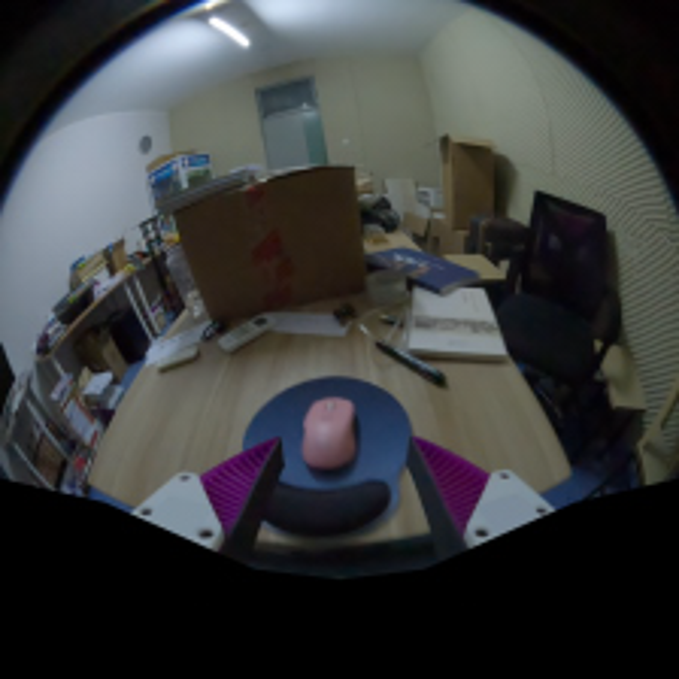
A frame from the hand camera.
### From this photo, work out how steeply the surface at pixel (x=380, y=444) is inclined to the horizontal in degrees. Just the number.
0

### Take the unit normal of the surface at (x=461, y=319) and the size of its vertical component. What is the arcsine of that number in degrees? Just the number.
89

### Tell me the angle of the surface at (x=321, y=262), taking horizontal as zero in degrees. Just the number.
89

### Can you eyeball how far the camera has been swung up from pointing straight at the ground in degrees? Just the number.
54

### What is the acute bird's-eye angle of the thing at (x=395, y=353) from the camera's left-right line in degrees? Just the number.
51

